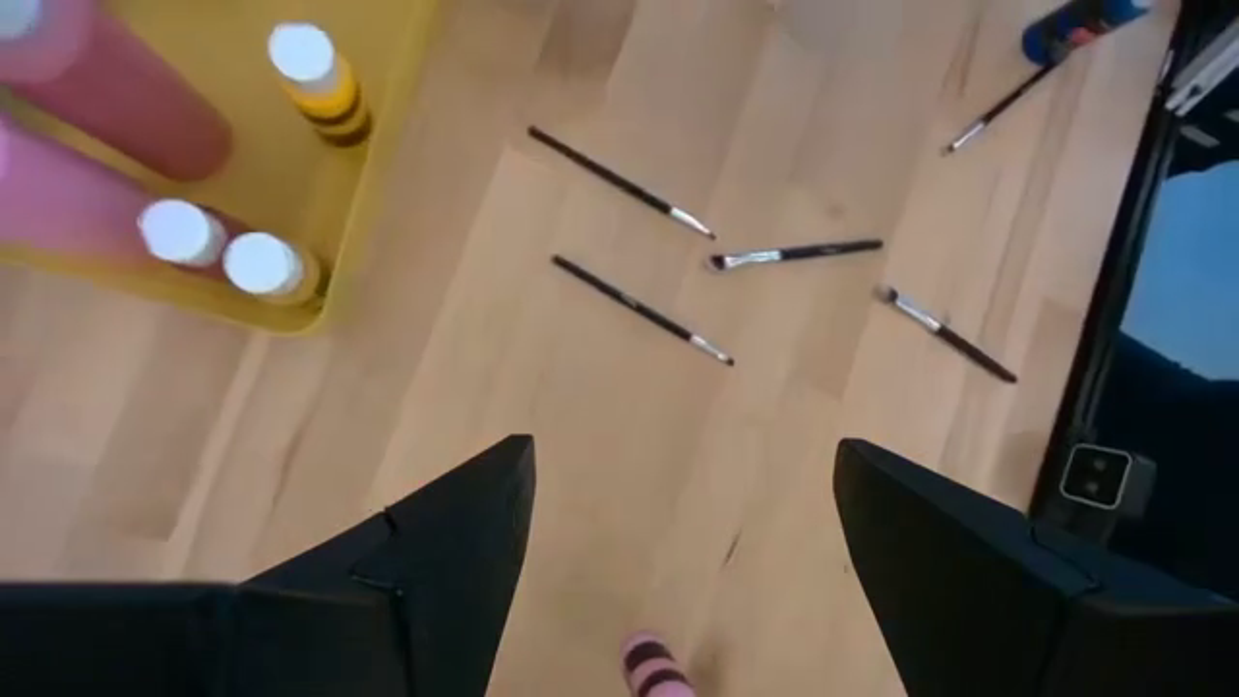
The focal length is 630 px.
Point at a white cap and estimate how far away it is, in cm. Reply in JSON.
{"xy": [182, 231], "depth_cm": 26.9}
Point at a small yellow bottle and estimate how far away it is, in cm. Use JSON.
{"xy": [316, 70], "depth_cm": 28.1}
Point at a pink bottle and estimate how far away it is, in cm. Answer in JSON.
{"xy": [80, 66], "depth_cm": 23.5}
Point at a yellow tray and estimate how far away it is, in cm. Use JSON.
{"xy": [299, 186], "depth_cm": 37.1}
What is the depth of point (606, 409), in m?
0.413
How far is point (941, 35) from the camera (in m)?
0.470
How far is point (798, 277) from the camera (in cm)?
44.4
